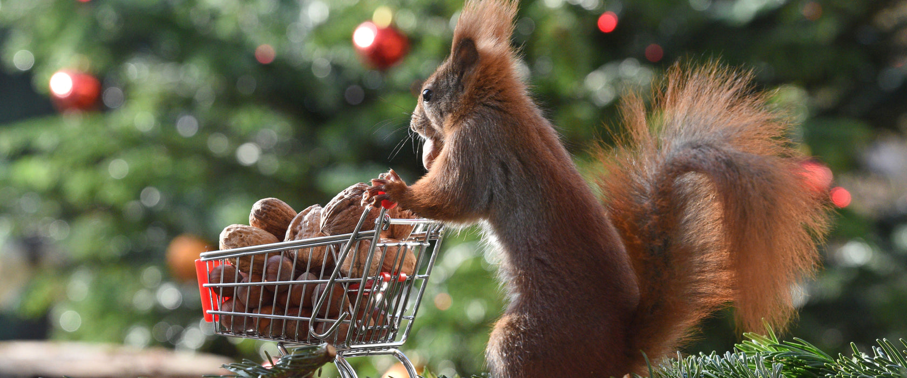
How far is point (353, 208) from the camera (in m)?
1.963
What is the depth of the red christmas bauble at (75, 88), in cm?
293.7
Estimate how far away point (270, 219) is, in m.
1.997
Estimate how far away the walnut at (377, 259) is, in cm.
196.3
